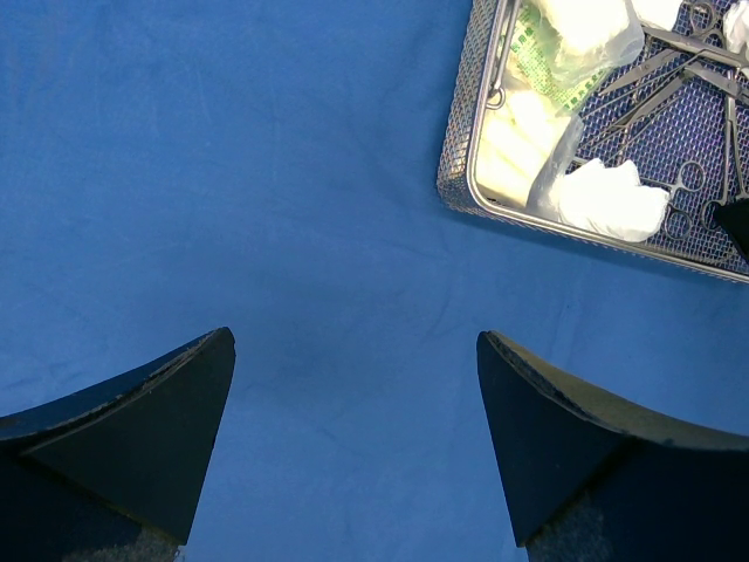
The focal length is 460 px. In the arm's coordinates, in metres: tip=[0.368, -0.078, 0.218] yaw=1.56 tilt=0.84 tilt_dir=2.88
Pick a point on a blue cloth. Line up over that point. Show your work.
Blue cloth: pixel (219, 163)
Where the gripper would land: (297, 289)
Gap right in the picture ≈ -0.054 m
Gap up in the picture ≈ 0.089 m
Picture right, in the arm's axes = (cos(yaw), sin(yaw)) = (cos(1.56), sin(1.56)) = (0.011, 1.000)
Picture up, in the arm's axes = (-sin(yaw), cos(yaw)) = (-1.000, 0.011)
Move = gap right × picture right + gap up × picture up = -0.054 × (0.011, 1.000) + 0.089 × (-1.000, 0.011) = (-0.090, -0.053) m
Target = tip + move = (0.368, -0.078) + (-0.090, -0.053) = (0.278, -0.131) m
Distance to move = √((-0.090)² + (-0.053)²) = 0.104 m
Lined up already (within 0.02 m)? 0.104 ≥ 0.02, so no
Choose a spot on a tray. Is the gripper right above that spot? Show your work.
Tray: pixel (687, 131)
Where the gripper would land: (297, 289)
Gap right in the picture ≈ 0.346 m
Gap up in the picture ≈ 0.139 m
Picture right, in the arm's axes = (cos(yaw), sin(yaw)) = (cos(1.56), sin(1.56)) = (0.011, 1.000)
Picture up, in the arm's axes = (-sin(yaw), cos(yaw)) = (-1.000, 0.011)
Move = gap right × picture right + gap up × picture up = 0.346 × (0.011, 1.000) + 0.139 × (-1.000, 0.011) = (-0.135, 0.348) m
Target = tip + move = (0.368, -0.078) + (-0.135, 0.348) = (0.233, 0.270) m
Distance to move = √((-0.135)² + 0.348²) = 0.373 m
Lined up (within 0.02 m)? 0.373 ≥ 0.02, so no
